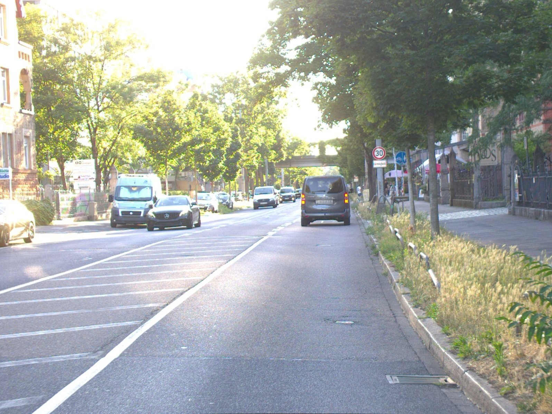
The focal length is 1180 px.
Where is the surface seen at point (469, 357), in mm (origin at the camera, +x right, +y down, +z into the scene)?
(1619, 1260, 9914)

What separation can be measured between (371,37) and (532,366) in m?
14.2

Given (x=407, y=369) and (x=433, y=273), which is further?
(x=433, y=273)

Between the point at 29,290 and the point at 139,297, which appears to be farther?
the point at 29,290

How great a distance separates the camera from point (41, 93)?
70.6m

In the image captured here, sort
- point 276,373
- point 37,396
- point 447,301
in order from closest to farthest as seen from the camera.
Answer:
1. point 37,396
2. point 276,373
3. point 447,301

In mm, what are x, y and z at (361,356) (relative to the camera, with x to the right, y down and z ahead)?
(815, 1411, 11260)

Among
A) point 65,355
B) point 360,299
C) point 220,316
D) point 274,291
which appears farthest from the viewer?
point 274,291

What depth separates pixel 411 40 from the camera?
21197mm

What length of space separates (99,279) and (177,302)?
4419 mm

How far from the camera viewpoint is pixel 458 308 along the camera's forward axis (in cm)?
1252

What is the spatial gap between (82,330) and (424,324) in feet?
12.2

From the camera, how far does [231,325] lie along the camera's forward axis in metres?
13.3

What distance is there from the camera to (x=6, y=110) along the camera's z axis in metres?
63.0

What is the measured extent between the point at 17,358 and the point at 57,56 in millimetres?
70750

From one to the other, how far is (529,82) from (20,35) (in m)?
49.2

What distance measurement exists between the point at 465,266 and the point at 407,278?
1.77m

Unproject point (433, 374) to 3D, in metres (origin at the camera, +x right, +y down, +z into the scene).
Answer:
(1.35, 1.44, 10.17)

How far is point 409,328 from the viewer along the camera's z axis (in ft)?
43.5

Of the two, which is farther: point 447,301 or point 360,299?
point 360,299

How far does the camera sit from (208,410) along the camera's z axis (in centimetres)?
823

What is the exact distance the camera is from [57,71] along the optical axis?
258 feet

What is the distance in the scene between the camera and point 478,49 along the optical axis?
64.5 feet
